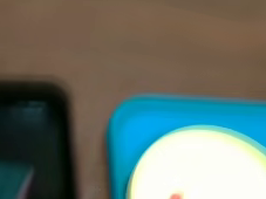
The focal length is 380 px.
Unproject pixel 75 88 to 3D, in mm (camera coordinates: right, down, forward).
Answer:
(-65, -12, 453)

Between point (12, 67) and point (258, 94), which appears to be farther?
point (258, 94)

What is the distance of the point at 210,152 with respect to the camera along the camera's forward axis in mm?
413

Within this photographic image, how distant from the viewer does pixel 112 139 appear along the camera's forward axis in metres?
0.397

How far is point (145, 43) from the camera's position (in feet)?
1.740

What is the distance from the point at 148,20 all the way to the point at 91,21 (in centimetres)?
8.3

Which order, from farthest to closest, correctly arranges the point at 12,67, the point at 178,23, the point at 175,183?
the point at 178,23, the point at 12,67, the point at 175,183

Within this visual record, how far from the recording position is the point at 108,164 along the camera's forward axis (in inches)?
15.44

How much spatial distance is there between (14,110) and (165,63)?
0.677 ft

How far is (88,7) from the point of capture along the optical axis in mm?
555

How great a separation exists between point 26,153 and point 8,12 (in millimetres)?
219

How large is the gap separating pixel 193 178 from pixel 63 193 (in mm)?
134

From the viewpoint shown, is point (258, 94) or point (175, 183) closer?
point (175, 183)

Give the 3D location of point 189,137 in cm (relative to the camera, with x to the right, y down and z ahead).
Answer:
(6.2, 4.2, 41.0)

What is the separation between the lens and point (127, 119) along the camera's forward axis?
43.0cm

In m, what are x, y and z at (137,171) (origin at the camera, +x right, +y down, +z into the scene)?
(0.005, 0.070, 0.364)

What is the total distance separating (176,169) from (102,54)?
7.36 inches

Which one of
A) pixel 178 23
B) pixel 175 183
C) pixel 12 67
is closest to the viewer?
pixel 175 183

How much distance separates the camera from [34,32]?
0.499 meters

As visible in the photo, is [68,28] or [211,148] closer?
[211,148]

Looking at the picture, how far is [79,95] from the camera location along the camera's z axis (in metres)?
0.445

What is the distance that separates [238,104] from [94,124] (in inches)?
7.18

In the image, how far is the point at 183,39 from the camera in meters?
0.556
